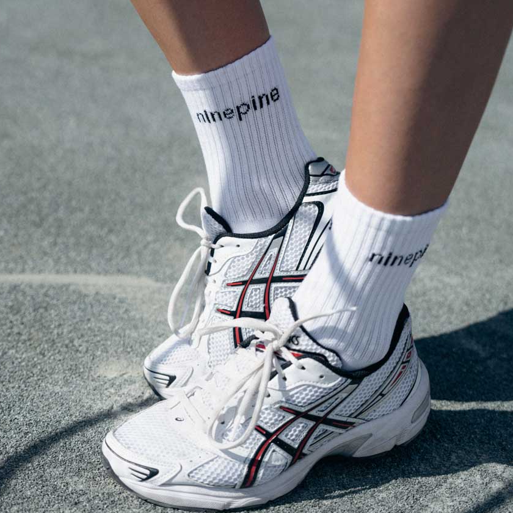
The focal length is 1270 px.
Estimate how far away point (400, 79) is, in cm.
86.4
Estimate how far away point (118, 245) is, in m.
1.325
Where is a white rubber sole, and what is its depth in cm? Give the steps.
Location: (295, 474)
Edges: (140, 496), (426, 419)
Size in pixels = sqrt((426 - 140)^2 + (496 - 419)^2) = 296 px
True size: about 23.1 cm
Depth = focal length * true size / size in pixels = 1270 * 23.1 / 296 = 99.1 cm
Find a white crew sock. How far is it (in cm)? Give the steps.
Location: (363, 276)
Edges: (338, 353), (385, 214)
Size in pixels = sqrt((385 - 338)^2 + (353 - 214)^2) = 147 px
True size: about 10.9 cm
Depth = focal length * true size / size in pixels = 1270 * 10.9 / 147 = 94.2 cm
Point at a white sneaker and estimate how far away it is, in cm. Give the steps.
Location: (268, 419)
Edges: (112, 471), (424, 367)
Size in pixels = sqrt((424 - 112)^2 + (471 - 367)^2) = 329 px
True size: about 25.1 cm
Depth = focal length * true size / size in pixels = 1270 * 25.1 / 329 = 96.9 cm
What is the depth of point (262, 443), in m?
0.971
